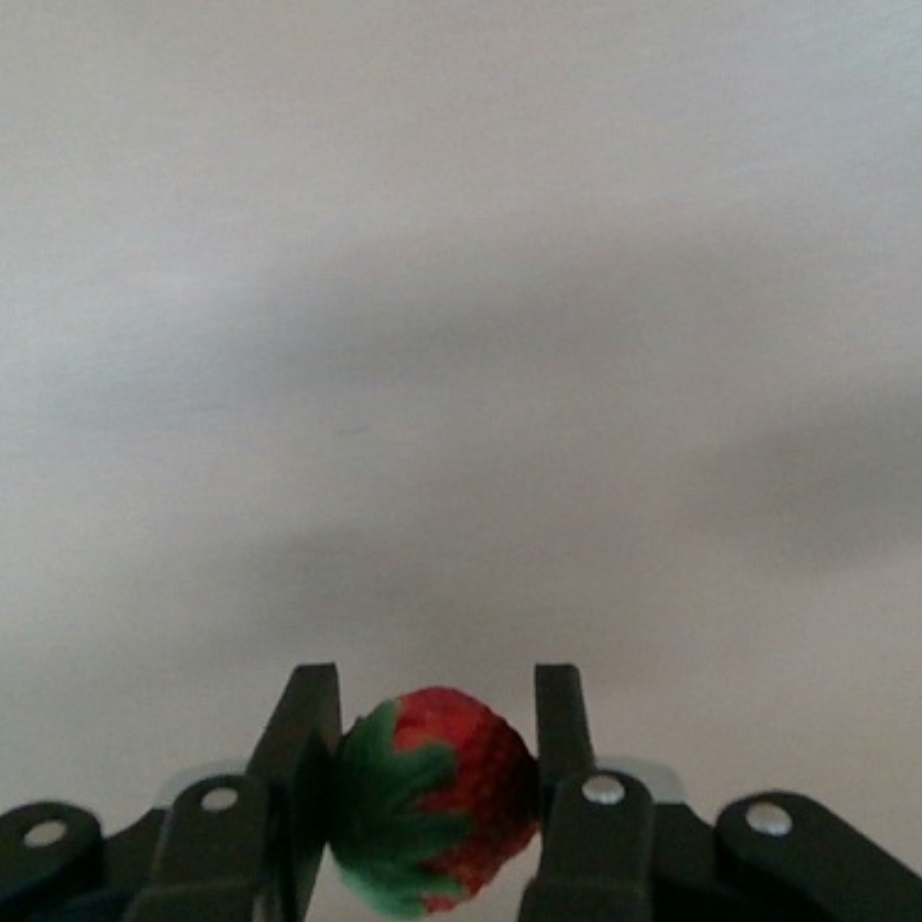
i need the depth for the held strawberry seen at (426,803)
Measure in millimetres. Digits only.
131
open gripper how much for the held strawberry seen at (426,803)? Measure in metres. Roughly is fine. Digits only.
0.03
